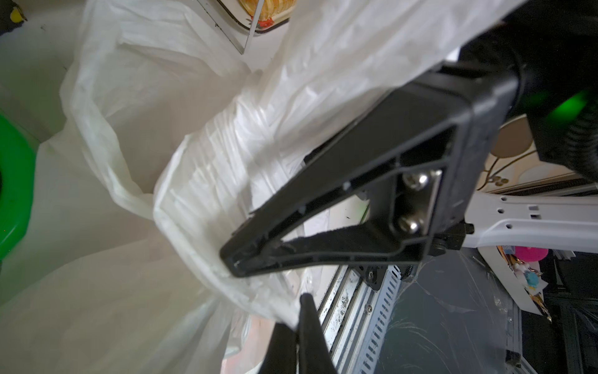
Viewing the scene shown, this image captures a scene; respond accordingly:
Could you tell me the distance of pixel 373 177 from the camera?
0.06 m

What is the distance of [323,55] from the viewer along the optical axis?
6.7 centimetres

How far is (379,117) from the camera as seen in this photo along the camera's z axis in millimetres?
60

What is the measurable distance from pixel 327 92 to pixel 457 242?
29.4 centimetres

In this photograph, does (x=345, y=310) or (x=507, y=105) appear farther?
(x=345, y=310)

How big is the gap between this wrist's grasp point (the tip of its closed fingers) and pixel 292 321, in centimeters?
2.1

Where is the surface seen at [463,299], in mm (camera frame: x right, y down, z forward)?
(382, 243, 482)

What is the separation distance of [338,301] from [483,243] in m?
0.21

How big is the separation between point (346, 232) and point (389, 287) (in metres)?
0.37

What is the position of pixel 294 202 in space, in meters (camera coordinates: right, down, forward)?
(-0.001, 0.004, 0.065)

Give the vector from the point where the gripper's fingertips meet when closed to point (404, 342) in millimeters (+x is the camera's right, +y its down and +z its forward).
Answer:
(187, 205, 273)

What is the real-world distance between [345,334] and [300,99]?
0.35 m

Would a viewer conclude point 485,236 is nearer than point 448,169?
No

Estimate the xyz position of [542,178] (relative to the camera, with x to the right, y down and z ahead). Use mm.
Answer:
(563, -20, 481)

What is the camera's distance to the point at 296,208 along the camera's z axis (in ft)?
0.21

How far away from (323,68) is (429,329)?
51.0 centimetres

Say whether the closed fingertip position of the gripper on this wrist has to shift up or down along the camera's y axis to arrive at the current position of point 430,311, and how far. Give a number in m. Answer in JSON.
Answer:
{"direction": "down", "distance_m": 0.183}

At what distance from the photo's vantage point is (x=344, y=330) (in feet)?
1.05

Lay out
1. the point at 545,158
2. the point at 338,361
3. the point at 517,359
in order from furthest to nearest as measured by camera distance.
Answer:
1. the point at 517,359
2. the point at 338,361
3. the point at 545,158

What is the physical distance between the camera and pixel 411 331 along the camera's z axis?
0.38 m

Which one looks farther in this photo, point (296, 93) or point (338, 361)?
point (338, 361)

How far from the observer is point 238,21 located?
0.36m

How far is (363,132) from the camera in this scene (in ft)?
0.20

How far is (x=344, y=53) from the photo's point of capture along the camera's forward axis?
6.5 centimetres

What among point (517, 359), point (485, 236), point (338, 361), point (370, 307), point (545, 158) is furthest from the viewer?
point (517, 359)

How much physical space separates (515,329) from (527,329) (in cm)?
7.0

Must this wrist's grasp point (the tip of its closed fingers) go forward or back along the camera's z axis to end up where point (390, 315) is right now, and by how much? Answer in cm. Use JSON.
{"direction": "forward", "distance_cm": 27.6}
